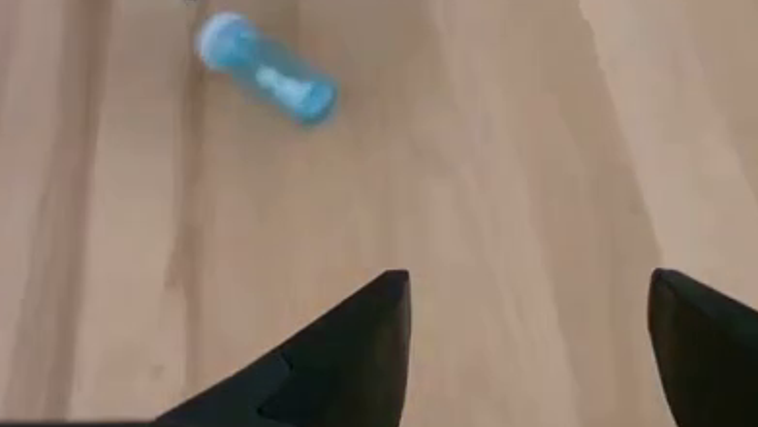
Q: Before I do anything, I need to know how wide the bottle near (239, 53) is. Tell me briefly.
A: Maybe 0.026 m.
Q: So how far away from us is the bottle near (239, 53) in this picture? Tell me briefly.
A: I'd estimate 0.282 m.
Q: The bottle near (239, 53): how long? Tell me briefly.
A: Approximately 0.068 m.
